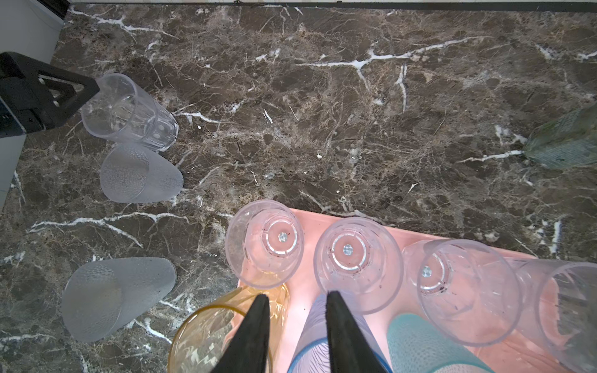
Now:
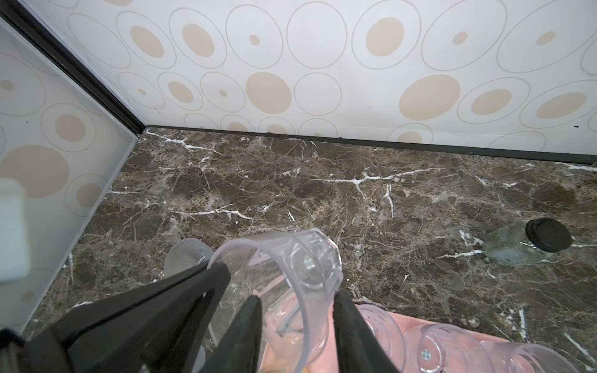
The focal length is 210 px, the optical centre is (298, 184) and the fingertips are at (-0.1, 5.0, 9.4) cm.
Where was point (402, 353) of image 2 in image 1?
[397, 271]
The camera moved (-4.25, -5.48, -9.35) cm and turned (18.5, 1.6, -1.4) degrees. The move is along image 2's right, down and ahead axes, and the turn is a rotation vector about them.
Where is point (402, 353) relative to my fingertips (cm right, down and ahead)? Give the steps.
Match in image 1: (397, 271)
Lens distortion: small, but non-square pixels can throw off triangulation
Depth ~ 25.0 cm
Right of the camera ~ 12.5 cm
Down from the camera ~ 19.0 cm
From the fingertips = (right, down, depth) - fingertips = (12.5, 19.0, 25.0) - (-0.1, 5.0, 9.4) = (12.6, 14.0, 15.6) cm
Would the fingertips close on that exact spot? no
